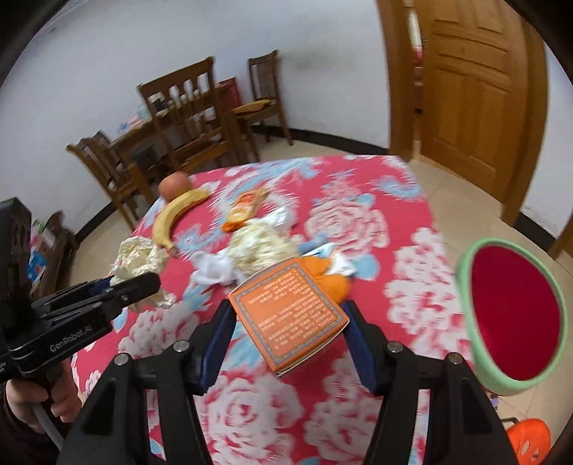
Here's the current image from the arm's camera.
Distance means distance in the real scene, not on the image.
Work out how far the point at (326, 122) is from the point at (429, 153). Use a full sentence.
Between the point at (326, 122) and the point at (429, 153), the distance is 0.86 meters.
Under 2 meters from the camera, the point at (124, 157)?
yes
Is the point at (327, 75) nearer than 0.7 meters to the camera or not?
no
